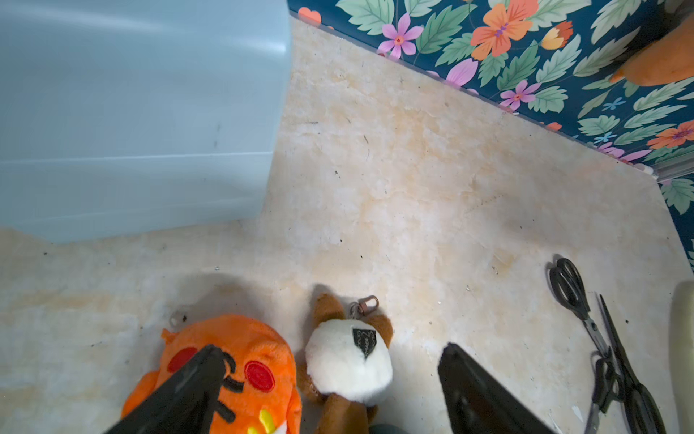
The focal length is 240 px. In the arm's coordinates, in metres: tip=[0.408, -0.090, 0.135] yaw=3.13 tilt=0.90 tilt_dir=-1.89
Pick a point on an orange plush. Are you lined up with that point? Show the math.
Orange plush: at (258, 394)
Going straight down, the gripper lands at: (285, 337)
Offset right in the image: about -0.022 m
Offset up in the image: about -0.023 m
Image right, in the arm's axes = (cos(yaw), sin(yaw)) = (cos(3.13), sin(3.13)) = (-1.000, 0.012)
Image up, in the arm's axes = (-sin(yaw), cos(yaw)) = (-0.012, -1.000)
Move = offset right * image right + offset up * image up = -0.022 * (-1.000, 0.012) + (-0.023) * (-0.012, -1.000) = (0.022, 0.023) m
New position = tip + move = (0.408, -0.090) + (0.022, 0.023) = (0.430, -0.067) m
Distance to move = sqrt(0.022^2 + 0.023^2) = 0.032 m
Lined up (within 0.02 m)? 0.032 >= 0.02, so no
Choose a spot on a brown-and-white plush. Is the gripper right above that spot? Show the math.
Brown-and-white plush: at (345, 373)
Going straight down, the gripper lands at: (285, 337)
Offset right in the image: about 0.037 m
Offset up in the image: about -0.021 m
Image right, in the arm's axes = (cos(yaw), sin(yaw)) = (cos(3.13), sin(3.13)) = (-1.000, 0.012)
Image up, in the arm's axes = (-sin(yaw), cos(yaw)) = (-0.012, -1.000)
Move = offset right * image right + offset up * image up = 0.037 * (-1.000, 0.012) + (-0.021) * (-0.012, -1.000) = (-0.037, 0.021) m
New position = tip + move = (0.408, -0.090) + (-0.037, 0.021) = (0.371, -0.069) m
Distance to move = sqrt((-0.037)^2 + 0.021^2) = 0.043 m
Lined up (within 0.02 m)? 0.043 >= 0.02, so no
